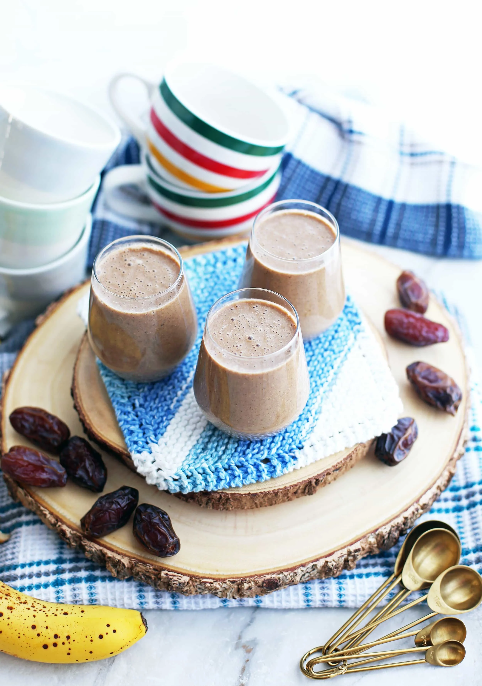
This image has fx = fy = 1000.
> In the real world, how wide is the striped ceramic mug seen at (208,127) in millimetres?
90 mm
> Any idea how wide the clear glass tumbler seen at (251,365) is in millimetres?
88 mm
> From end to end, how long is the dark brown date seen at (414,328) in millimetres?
46 mm
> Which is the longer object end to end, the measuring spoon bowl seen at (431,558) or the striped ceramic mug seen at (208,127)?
The striped ceramic mug
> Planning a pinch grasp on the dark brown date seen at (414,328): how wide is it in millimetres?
21 mm
